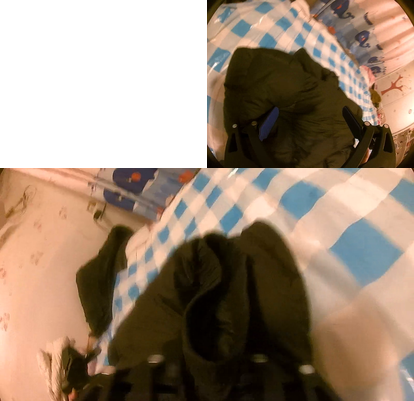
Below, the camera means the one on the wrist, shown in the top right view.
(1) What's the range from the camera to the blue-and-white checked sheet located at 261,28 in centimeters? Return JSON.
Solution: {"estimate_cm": 14.6}
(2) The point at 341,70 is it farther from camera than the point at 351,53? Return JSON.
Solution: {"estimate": false}
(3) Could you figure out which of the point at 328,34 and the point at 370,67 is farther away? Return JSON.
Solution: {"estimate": "point at 370,67"}
